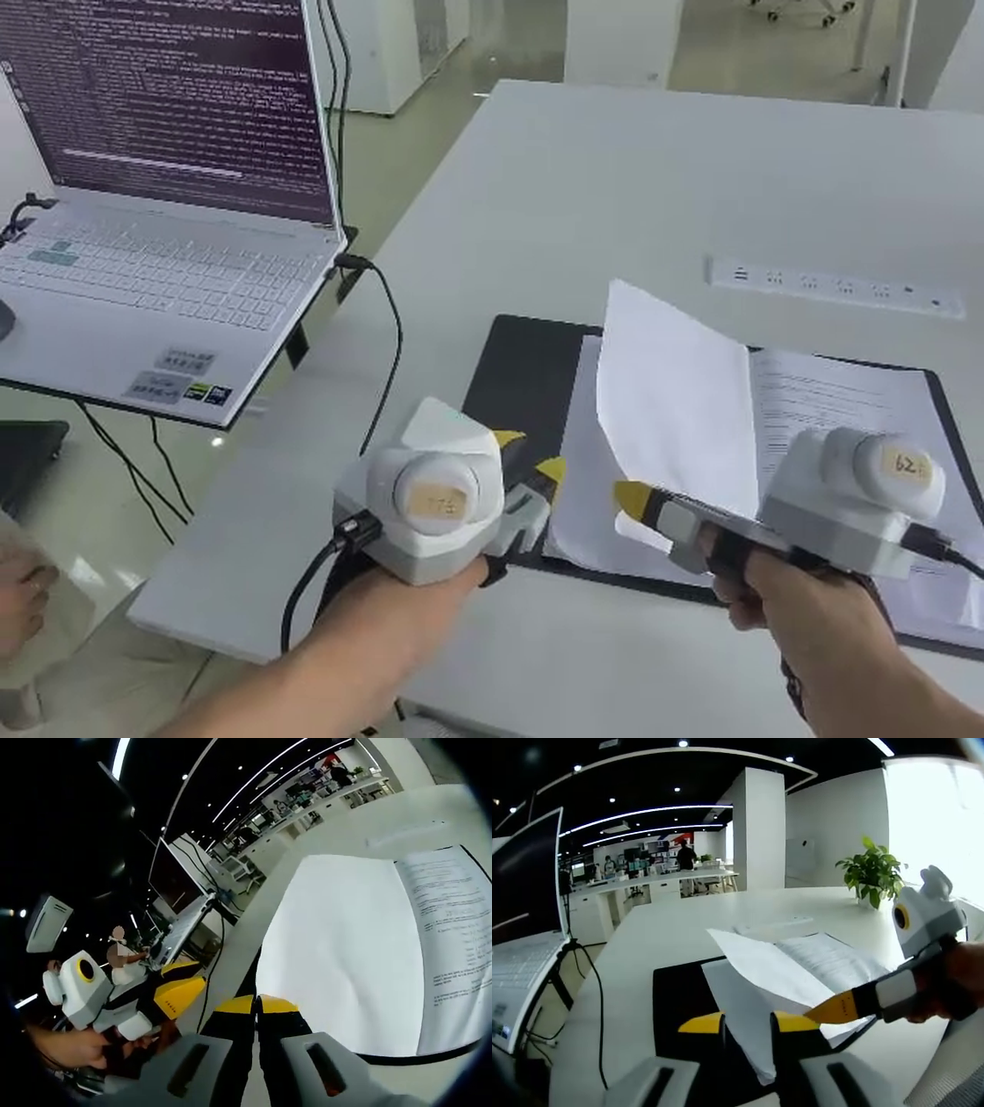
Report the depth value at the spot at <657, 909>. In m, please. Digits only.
0.87

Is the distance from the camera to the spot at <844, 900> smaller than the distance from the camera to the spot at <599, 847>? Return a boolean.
True

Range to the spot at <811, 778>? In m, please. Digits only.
2.54

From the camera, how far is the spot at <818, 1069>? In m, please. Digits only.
0.05

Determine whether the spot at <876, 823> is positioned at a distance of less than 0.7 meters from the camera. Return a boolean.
False

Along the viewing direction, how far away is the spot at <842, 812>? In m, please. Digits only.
2.31

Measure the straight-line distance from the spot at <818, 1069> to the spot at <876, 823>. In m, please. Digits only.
2.98

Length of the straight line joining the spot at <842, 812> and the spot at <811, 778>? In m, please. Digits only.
1.03

